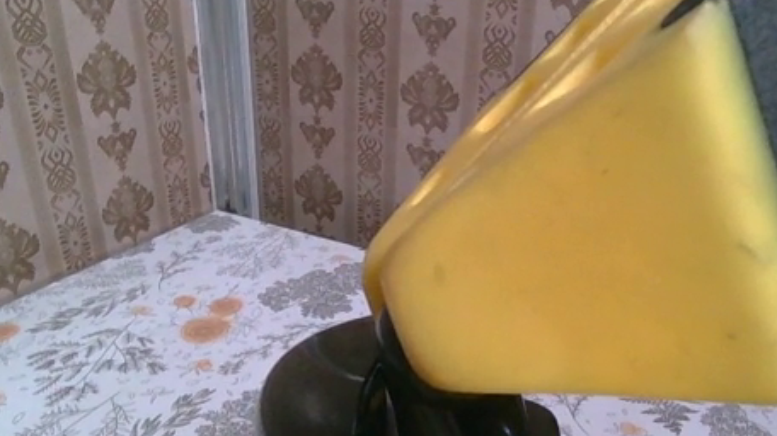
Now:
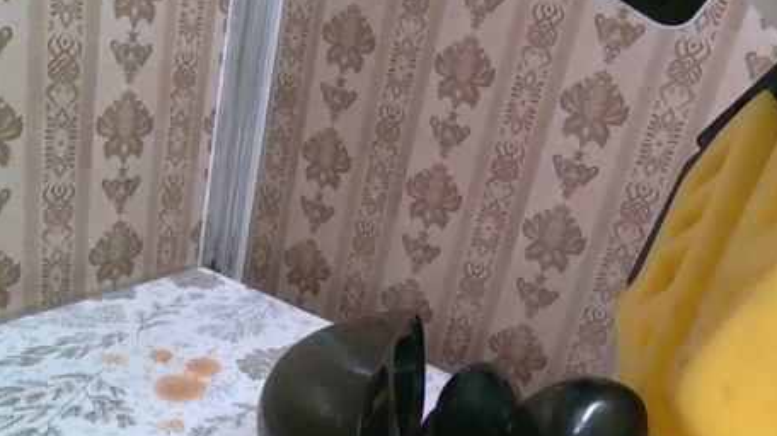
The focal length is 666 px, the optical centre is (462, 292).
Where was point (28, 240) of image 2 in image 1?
[38, 210]
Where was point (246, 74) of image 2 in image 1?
[219, 3]
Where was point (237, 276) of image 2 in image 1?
[254, 214]
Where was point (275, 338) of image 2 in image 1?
[294, 268]
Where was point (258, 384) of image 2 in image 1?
[281, 314]
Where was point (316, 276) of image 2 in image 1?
[329, 201]
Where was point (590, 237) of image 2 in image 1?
hidden
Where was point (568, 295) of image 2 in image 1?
hidden
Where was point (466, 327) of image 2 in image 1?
hidden
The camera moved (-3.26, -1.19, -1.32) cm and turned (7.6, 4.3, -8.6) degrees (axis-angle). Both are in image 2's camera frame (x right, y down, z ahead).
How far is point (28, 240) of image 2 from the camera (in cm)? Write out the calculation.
In image 1: (38, 210)
Lens distortion: small
Corrected for the turn = (38, 210) rotated by (-7.6, -4.3, 8.6) degrees = (-18, 228)
Parallax in x = -18 - 28 = -46 px
Pixels from centre = -18 - 462 = -480 px
Depth = (focal length × move right - pixels from centre × move ahead) / parallax = (666 × (-3.26) - (-480) × (-1.32)) / (-46) = (-2171.16 - 633.6) / (-46) = -2804.76 / (-46) = 61.0 cm
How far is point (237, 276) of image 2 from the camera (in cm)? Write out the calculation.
In image 1: (254, 214)
Lens distortion: small
Corrected for the turn = (254, 214) rotated by (-7.6, -4.3, 8.6) degrees = (208, 267)
Parallax in x = 208 - 237 = -29 px
Pixels from centre = 208 - 462 = -254 px
Depth = (focal length × move right - pixels from centre × move ahead) / parallax = (666 × (-3.26) - (-254) × (-1.32)) / (-29) = (-2171.16 - 335.28) / (-29) = -2506.44 / (-29) = 86.4 cm
